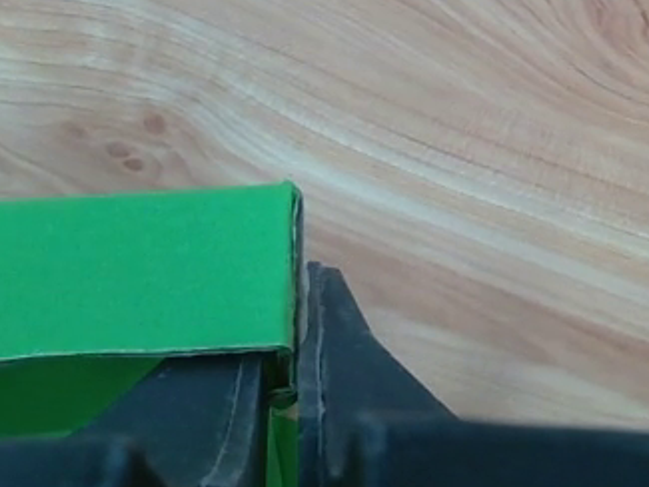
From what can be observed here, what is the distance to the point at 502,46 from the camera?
21.4 centimetres

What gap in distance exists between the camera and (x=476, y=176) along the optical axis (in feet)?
0.66

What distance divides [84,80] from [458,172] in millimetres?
91

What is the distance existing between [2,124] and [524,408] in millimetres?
132

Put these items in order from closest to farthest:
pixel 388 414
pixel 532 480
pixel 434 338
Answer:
pixel 532 480 < pixel 388 414 < pixel 434 338

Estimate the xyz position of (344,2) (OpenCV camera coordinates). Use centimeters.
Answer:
(0.5, -6.1, 21.5)

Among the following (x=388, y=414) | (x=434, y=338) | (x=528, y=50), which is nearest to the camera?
(x=388, y=414)

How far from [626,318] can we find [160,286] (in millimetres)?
129

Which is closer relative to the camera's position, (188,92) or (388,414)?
(388,414)

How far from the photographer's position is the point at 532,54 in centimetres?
21.4

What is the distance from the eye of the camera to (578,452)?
0.04 meters

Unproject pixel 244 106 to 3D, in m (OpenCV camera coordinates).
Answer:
(-0.019, -0.033, 0.202)

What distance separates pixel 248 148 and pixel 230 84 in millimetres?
18

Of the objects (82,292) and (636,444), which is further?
(82,292)

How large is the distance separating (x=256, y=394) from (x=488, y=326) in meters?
0.10

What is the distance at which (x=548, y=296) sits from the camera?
0.19 m

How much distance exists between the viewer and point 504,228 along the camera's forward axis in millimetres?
197

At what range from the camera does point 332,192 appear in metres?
0.20

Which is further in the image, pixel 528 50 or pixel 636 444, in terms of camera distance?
pixel 528 50

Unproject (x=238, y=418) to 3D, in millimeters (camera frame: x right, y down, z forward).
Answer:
(-9, 17, 87)

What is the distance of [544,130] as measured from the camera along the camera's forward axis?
8.16 inches

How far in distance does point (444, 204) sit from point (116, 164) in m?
0.08

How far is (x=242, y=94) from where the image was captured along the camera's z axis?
0.20m
